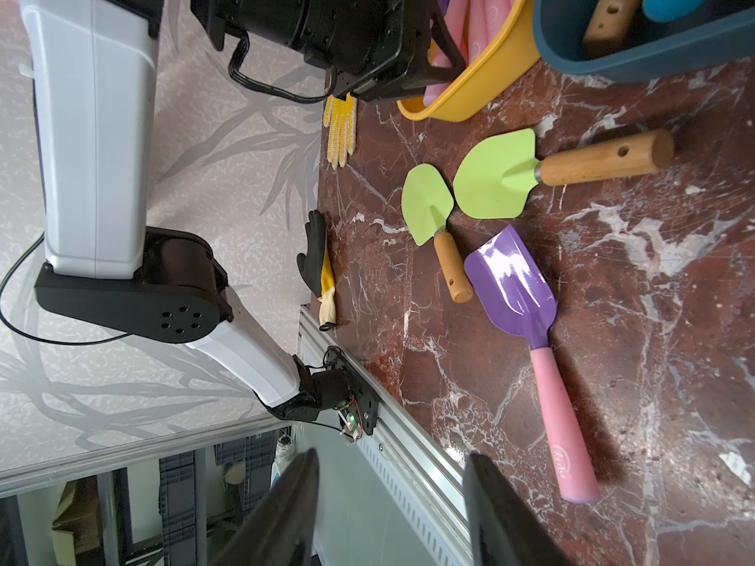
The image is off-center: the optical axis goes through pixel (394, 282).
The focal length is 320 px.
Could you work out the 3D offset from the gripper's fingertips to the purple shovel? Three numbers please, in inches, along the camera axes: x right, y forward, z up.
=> (4.3, 7.5, 2.0)
